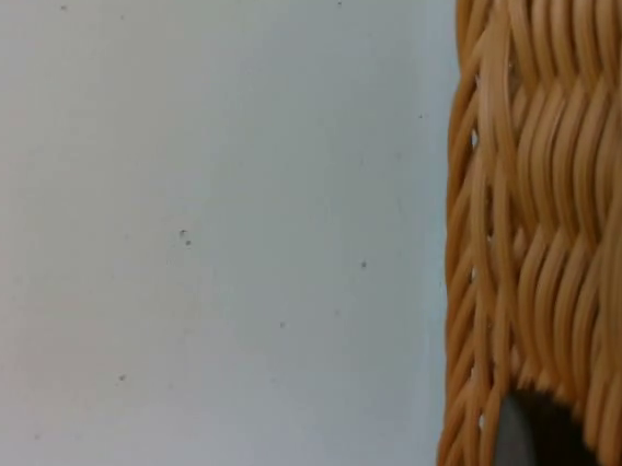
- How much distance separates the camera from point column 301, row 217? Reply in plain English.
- It's roughly 28.9 centimetres from the lens.
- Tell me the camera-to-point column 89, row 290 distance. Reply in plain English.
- Approximately 24.2 centimetres.
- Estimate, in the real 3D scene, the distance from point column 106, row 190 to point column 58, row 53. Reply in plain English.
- Around 4.8 centimetres, point to point.
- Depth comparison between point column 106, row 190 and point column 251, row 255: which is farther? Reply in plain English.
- The farther one is point column 251, row 255.
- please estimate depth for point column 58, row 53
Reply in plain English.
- About 22.8 centimetres from the camera.
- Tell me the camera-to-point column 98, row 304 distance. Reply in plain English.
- The camera is 24.4 centimetres from point column 98, row 304.
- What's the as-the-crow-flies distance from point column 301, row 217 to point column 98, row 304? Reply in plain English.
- Around 9.1 centimetres.
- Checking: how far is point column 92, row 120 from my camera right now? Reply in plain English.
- Roughly 23.6 centimetres from the viewpoint.
